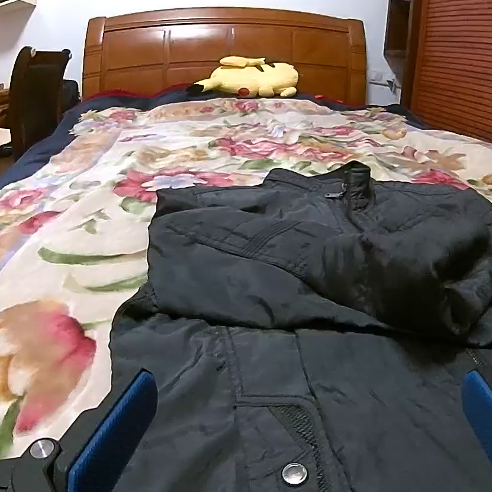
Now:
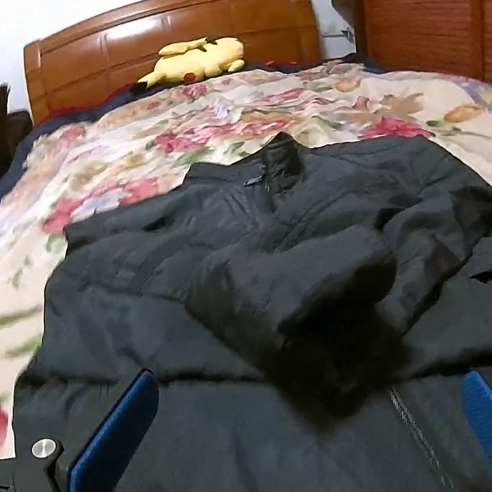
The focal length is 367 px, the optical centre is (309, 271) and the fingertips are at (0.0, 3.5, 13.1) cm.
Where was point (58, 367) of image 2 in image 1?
[174, 303]
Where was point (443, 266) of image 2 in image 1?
out of view
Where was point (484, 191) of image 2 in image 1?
out of view
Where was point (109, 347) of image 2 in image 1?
[229, 295]
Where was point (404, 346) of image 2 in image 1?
[479, 324]
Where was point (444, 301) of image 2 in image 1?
out of view
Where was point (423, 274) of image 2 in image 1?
[489, 282]
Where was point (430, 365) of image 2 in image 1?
out of view
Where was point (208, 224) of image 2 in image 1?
[303, 218]
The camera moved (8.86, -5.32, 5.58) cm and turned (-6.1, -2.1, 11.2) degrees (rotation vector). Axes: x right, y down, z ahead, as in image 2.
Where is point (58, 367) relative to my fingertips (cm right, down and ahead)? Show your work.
Same point in image 1: (174, 303)
Lens distortion: too large to triangulate
Depth ≈ 20.7 cm
Right of the camera ≈ -17.7 cm
Down from the camera ≈ 6.7 cm
From the fingertips = (right, down, depth) - fingertips = (-17.7, 6.7, 20.7) - (0.0, 3.5, 13.1) = (-17.7, 3.2, 7.6) cm
Between the fingers? no
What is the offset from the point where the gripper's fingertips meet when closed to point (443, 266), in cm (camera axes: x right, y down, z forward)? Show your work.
Same point in image 1: out of view, so can't triangulate
Depth ≈ 23.5 cm
Right of the camera ≈ 9.0 cm
Down from the camera ≈ -0.4 cm
From the fingertips = (right, down, depth) - fingertips = (9.0, -0.4, 23.5) - (0.0, 3.5, 13.1) = (9.0, -3.9, 10.4) cm
Between the fingers? no
